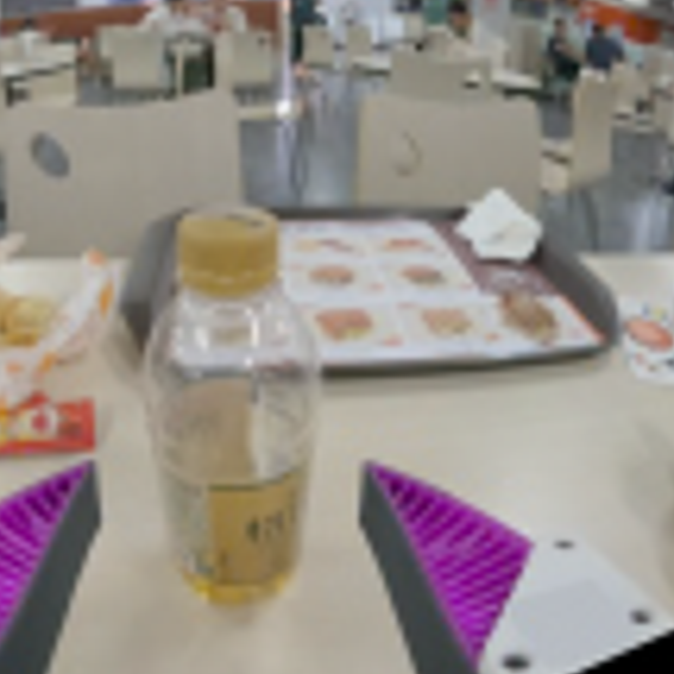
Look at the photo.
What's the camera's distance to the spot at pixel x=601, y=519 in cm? I'd say 29.0 centimetres.
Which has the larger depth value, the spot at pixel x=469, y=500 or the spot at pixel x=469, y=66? The spot at pixel x=469, y=66 is farther.
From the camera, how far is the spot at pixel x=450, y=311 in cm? 46.6 centimetres or so.
